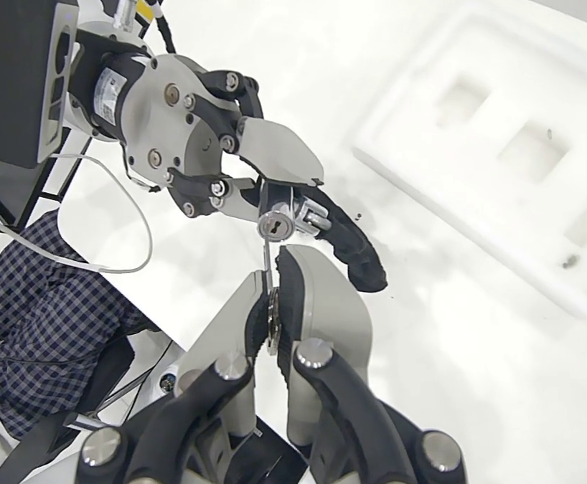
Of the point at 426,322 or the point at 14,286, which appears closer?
the point at 426,322

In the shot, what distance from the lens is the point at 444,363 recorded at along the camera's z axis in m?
0.386

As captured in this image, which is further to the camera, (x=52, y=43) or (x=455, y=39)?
(x=455, y=39)

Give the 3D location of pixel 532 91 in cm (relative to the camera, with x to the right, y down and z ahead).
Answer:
(25.3, -16.0, 36.7)

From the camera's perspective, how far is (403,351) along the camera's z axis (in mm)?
401

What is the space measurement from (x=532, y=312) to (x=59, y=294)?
0.777 m

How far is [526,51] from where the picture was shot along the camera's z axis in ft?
1.227

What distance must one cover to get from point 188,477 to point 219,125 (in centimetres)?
16.7

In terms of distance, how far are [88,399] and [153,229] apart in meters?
0.475

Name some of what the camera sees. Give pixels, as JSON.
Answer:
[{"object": "black cable", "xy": [355, 247]}]

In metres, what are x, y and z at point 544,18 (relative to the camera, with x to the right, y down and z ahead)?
(0.283, -0.254, 0.387)

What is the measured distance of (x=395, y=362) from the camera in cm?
40.2

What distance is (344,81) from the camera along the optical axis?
46.0 cm

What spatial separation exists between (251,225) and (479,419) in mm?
365

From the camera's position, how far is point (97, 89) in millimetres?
211

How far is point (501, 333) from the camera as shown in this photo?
37.2 cm

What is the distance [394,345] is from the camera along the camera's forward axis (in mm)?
405

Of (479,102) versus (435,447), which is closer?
(435,447)
